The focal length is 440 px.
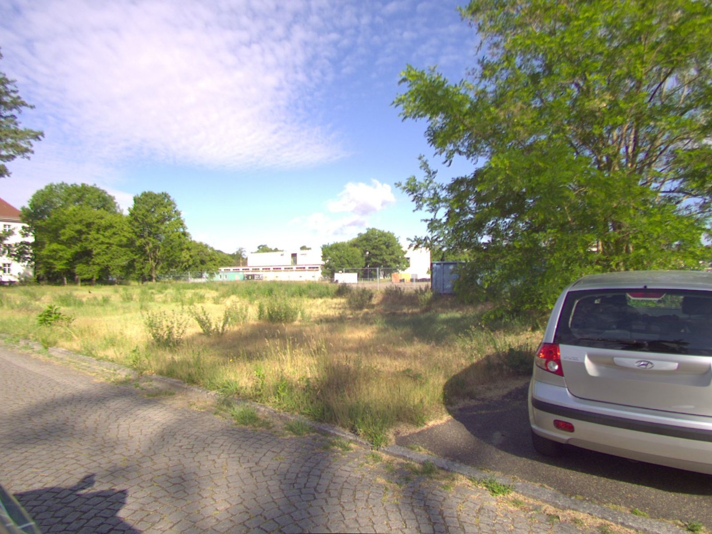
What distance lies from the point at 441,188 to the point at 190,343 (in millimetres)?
6776

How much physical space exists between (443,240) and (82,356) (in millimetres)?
7315

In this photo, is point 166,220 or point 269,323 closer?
point 269,323

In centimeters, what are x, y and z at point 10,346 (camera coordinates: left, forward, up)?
(802, 1006, -180)

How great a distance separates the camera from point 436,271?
20098 millimetres

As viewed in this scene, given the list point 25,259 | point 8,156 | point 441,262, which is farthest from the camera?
point 25,259

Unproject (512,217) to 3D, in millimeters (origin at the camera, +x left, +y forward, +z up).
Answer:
(-3446, 9871, 1058)

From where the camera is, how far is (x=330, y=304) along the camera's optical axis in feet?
61.9

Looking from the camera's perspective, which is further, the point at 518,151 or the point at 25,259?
the point at 25,259

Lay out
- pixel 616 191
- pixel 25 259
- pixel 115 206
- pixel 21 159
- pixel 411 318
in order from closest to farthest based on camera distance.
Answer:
pixel 616 191, pixel 411 318, pixel 21 159, pixel 25 259, pixel 115 206

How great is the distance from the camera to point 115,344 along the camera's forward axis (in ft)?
28.6

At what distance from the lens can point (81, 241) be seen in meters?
63.7

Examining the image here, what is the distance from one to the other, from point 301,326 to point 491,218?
19.7ft

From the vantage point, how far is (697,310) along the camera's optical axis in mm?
3963

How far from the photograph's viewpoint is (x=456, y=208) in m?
10.2

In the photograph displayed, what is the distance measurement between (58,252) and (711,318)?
69230mm

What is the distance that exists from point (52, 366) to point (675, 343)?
8.90 metres

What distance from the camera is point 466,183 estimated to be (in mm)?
11909

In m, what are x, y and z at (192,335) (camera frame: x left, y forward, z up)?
(4.15, 11.12, -1.68)

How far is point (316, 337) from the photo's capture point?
9839 millimetres

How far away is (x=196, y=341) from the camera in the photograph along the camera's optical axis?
398 inches

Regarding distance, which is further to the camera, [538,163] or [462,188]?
[462,188]

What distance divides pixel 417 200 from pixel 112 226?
59999 mm
